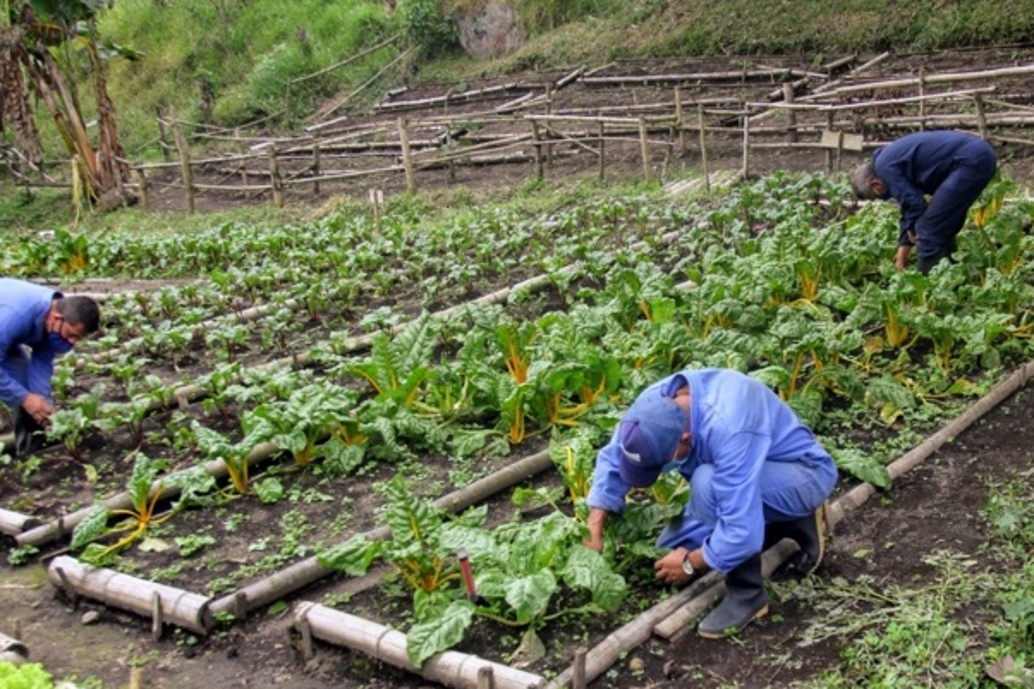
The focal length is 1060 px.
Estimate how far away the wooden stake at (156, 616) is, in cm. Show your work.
Endpoints: (157, 591), (158, 640)
True span: about 21.7 cm
Span in pixels = sqrt((158 - 157)^2 + (640 - 591)^2) = 49 px
Distance from the camera = focal length * true span / span in pixels = 1060 * 21.7 / 49 = 469.4 cm
